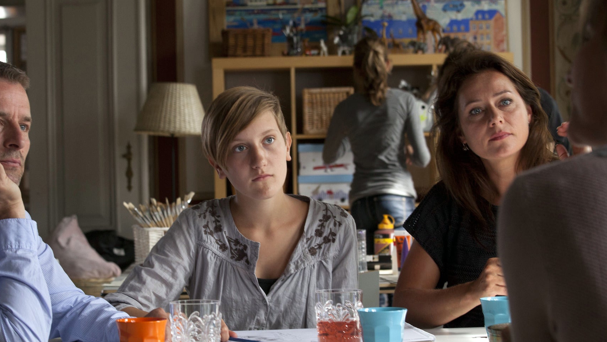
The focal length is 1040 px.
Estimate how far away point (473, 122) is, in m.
2.161
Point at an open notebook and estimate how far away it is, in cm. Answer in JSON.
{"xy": [310, 337], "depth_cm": 182.1}
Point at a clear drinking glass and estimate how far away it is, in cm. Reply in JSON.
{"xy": [196, 330], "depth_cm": 159.8}
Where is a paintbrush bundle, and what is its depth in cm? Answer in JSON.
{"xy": [158, 211], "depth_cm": 303.1}
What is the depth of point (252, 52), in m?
4.675
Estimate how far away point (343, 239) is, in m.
2.161
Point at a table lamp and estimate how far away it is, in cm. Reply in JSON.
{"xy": [171, 115], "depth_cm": 446.3}
